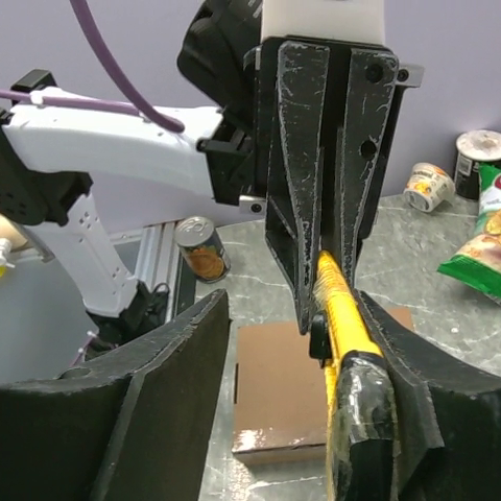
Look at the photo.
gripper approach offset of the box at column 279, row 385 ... 0.133 metres
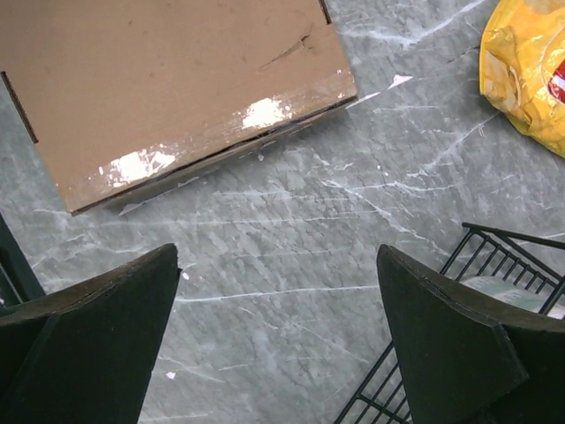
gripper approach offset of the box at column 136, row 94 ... 0.165 metres
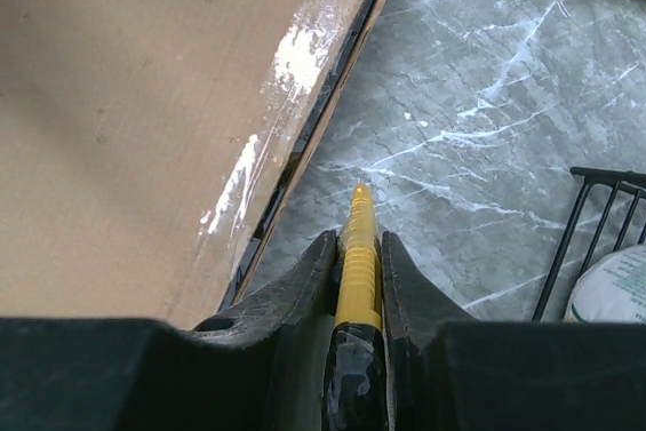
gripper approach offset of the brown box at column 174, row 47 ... 0.083 metres
